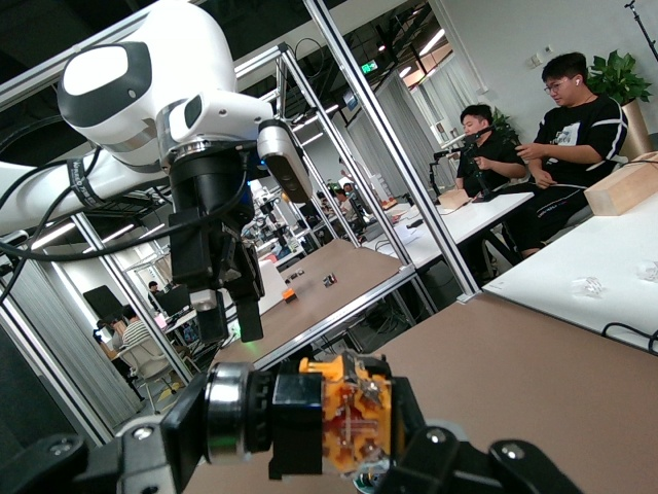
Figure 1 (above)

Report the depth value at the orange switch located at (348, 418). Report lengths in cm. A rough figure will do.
14

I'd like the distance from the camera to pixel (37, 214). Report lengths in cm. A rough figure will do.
44

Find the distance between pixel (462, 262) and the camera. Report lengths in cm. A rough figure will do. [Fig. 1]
125

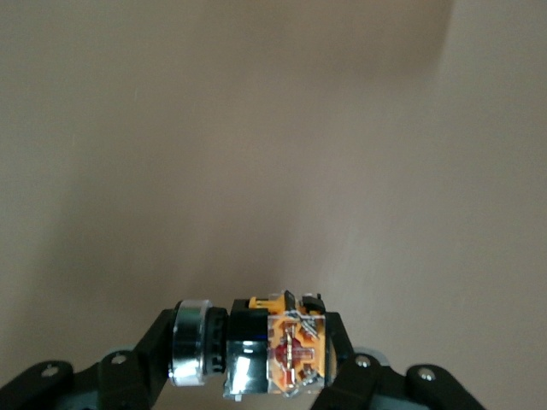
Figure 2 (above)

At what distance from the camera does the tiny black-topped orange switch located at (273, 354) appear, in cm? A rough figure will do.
13

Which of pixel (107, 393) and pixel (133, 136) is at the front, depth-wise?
pixel (107, 393)

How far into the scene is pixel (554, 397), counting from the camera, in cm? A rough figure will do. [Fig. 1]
70

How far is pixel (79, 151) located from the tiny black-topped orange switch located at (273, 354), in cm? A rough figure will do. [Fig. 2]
31

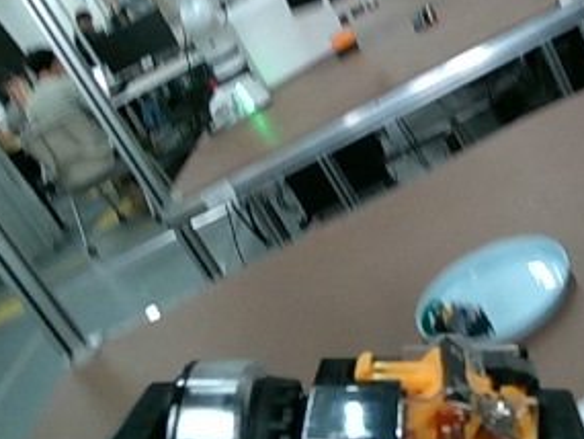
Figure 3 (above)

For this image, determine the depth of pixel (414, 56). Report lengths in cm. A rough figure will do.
219

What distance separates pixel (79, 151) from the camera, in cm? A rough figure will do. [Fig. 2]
34

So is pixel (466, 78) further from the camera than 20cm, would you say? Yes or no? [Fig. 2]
yes

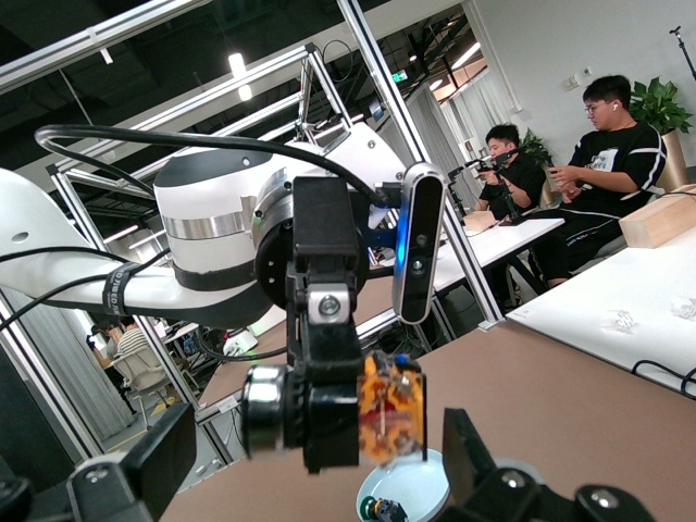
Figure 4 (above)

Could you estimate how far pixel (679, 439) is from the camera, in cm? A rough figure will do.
60

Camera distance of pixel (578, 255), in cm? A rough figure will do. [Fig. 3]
87

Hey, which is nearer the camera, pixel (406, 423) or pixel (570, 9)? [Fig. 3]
pixel (406, 423)

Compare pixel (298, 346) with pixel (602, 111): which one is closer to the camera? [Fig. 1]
pixel (298, 346)

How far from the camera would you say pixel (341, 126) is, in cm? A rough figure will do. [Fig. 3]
197

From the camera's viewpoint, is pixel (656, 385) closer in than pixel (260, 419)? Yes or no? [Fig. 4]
no

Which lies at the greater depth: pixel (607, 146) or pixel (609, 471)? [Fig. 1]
pixel (607, 146)

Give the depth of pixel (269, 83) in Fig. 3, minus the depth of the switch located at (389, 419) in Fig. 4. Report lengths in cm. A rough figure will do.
255

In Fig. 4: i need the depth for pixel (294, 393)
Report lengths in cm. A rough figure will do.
19

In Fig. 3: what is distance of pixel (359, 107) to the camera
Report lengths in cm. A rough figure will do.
202

